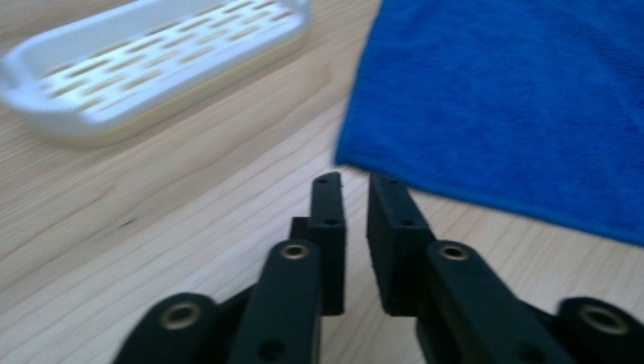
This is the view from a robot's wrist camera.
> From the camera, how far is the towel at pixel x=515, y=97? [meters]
0.192 meters
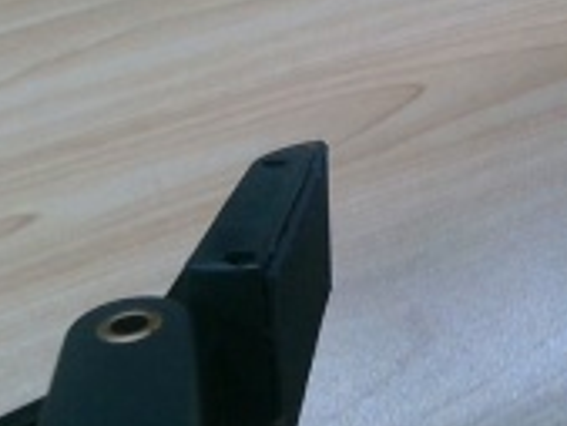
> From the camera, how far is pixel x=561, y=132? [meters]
0.171 meters
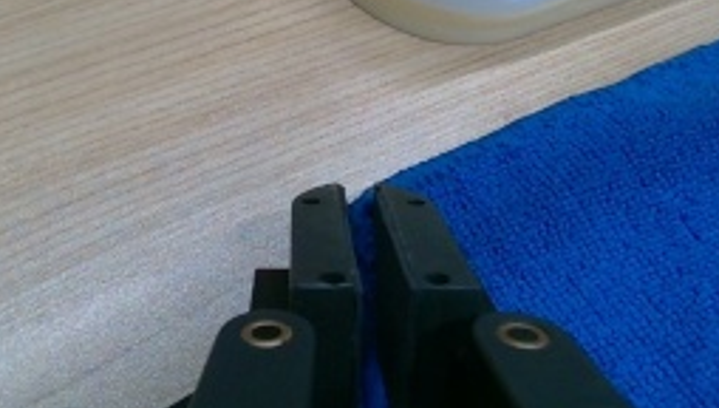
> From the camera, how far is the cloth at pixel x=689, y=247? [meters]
0.132 meters
